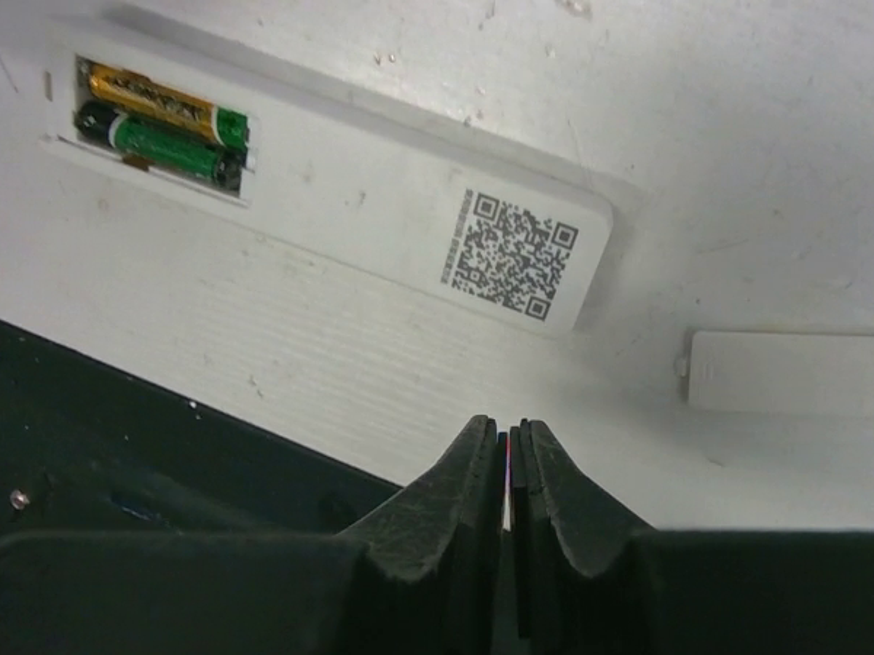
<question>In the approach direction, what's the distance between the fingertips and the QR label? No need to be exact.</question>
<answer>Approx. 3 cm.</answer>
